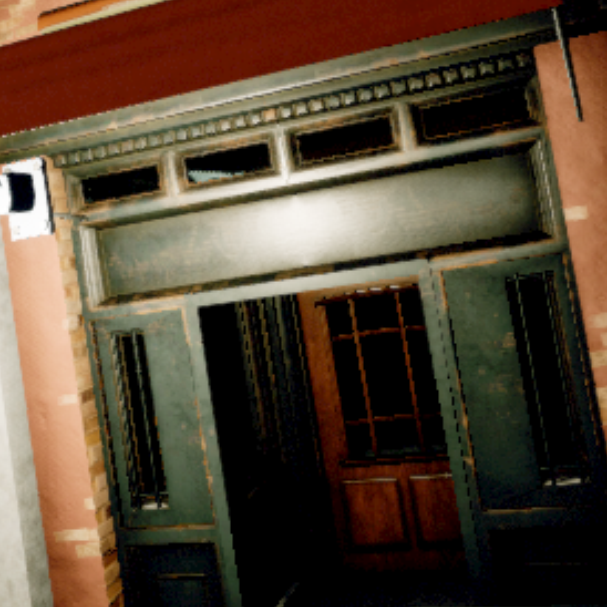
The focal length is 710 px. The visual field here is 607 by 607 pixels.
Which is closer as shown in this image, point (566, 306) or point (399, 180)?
point (566, 306)

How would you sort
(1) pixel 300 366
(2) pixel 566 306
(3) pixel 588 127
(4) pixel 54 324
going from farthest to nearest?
(1) pixel 300 366 > (4) pixel 54 324 > (2) pixel 566 306 > (3) pixel 588 127

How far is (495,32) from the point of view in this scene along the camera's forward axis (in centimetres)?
319

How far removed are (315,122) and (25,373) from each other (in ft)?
7.73

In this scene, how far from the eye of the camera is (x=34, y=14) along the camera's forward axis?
4289mm

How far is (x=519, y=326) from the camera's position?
3694 mm

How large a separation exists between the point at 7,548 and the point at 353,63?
345 cm

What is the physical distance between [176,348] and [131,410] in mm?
555

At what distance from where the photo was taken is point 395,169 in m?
3.73

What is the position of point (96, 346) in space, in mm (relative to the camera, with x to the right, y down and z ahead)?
(-1226, 213, 4653)

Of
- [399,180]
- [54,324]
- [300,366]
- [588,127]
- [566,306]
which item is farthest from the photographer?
[300,366]

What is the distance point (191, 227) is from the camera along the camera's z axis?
4335 millimetres

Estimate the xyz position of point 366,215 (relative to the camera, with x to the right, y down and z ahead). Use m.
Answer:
(0.36, -0.50, 3.89)

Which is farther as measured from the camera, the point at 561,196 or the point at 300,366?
the point at 300,366

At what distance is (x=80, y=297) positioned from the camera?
15.2 feet

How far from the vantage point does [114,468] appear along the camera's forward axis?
474 centimetres

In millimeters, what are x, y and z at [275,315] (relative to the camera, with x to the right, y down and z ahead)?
(-171, 49, 5217)

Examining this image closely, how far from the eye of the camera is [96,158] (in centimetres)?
436

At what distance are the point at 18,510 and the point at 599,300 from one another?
3503 millimetres

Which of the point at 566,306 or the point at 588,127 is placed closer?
the point at 588,127

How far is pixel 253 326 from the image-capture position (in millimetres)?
5152

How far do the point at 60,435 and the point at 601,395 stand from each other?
10.3ft

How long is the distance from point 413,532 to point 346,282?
7.33 ft
